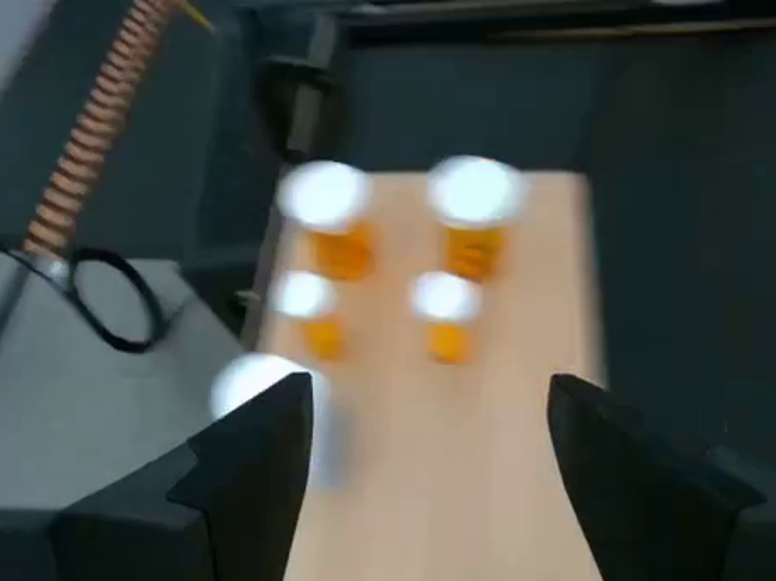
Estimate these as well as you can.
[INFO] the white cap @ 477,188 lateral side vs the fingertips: Right
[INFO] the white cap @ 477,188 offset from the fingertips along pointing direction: 20.6 centimeters
